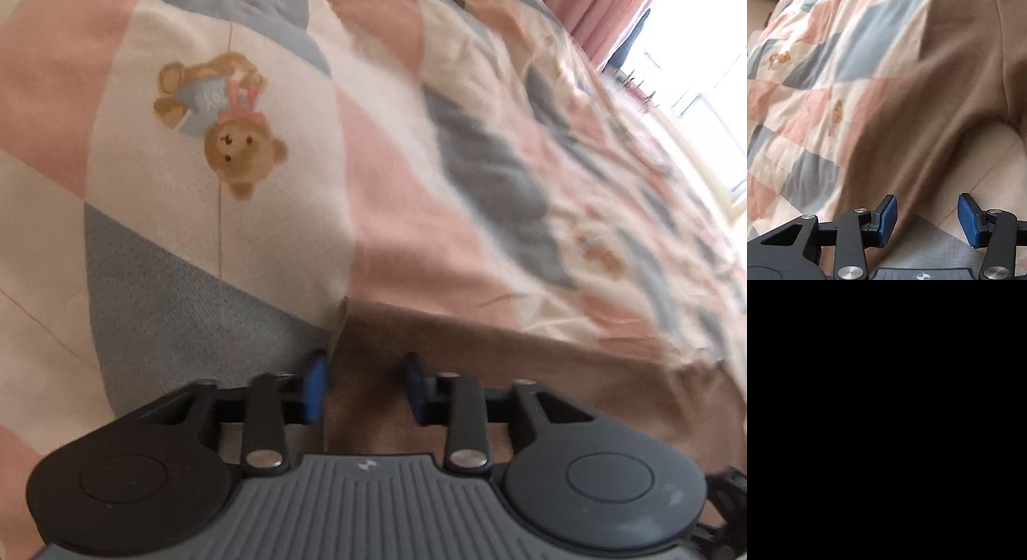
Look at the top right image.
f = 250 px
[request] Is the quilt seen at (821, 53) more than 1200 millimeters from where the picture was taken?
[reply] No.
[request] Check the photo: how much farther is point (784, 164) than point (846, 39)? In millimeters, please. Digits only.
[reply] 118
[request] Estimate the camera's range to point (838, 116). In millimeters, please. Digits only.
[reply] 348
